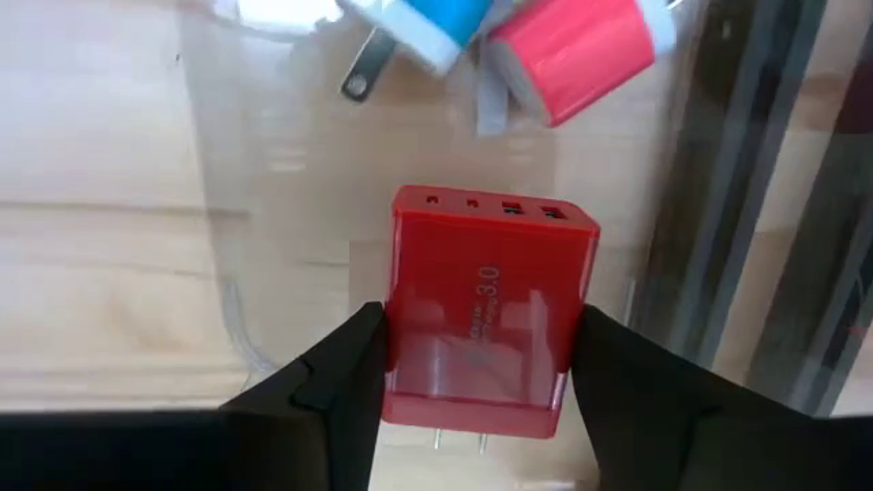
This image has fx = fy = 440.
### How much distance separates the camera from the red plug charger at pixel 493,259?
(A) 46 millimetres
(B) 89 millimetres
B

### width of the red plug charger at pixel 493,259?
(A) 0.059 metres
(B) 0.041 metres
B

